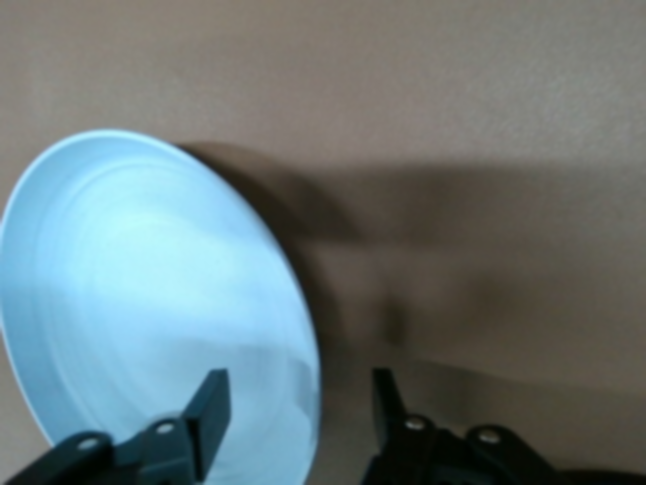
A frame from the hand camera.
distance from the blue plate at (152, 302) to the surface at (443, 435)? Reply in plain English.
About 15.6 centimetres, straight-line.
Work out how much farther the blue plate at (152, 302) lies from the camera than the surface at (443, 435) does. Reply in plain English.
Roughly 8.9 centimetres farther from the camera.
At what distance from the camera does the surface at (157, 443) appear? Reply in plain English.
Roughly 10.6 centimetres.
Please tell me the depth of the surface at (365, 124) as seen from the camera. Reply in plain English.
The depth is 15.0 centimetres.
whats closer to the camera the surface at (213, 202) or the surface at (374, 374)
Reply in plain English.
The surface at (374, 374) is the nearer one.
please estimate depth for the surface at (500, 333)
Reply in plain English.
Depth: 14.7 centimetres.
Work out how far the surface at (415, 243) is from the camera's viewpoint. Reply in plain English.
About 15.2 centimetres.
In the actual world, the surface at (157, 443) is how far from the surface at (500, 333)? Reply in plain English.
That's roughly 12.1 centimetres.
